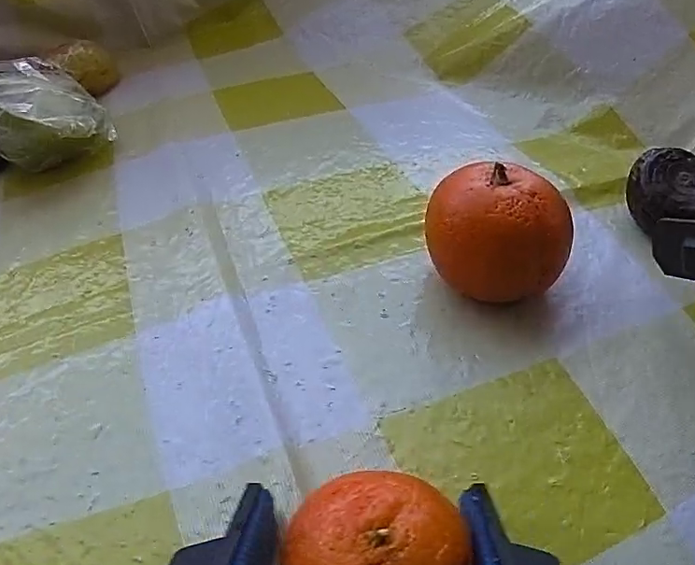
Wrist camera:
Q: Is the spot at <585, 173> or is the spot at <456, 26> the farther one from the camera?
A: the spot at <456, 26>
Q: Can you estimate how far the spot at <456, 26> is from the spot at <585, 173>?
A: 124 mm
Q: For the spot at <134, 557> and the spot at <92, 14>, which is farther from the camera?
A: the spot at <92, 14>
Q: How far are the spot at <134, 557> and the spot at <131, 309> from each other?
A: 83 mm
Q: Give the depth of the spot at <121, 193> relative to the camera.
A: 227 mm
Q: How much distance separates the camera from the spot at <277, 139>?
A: 253 mm
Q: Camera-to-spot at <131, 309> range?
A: 177 mm
